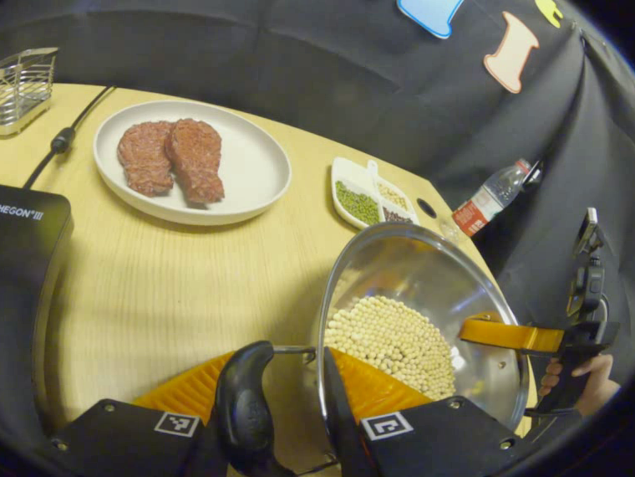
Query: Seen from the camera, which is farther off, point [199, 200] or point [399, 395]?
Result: Point [199, 200] is more distant.
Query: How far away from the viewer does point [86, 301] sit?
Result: Point [86, 301] sits about 11.9 cm away.
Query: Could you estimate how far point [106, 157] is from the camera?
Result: I'd say 18.0 cm.
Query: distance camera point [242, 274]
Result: It's about 20.8 cm away.
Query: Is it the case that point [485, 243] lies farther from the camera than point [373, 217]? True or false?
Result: true
